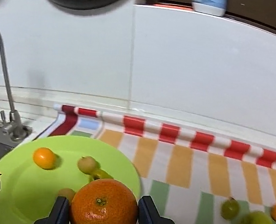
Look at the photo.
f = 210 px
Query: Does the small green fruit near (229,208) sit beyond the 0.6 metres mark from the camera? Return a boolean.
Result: False
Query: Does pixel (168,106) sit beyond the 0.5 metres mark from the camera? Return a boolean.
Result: False
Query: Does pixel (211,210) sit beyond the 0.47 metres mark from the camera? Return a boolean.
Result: False
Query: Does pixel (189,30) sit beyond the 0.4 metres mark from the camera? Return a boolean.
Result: False
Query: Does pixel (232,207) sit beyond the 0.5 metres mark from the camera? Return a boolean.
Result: False
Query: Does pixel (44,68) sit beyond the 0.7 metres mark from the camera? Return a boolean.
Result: False
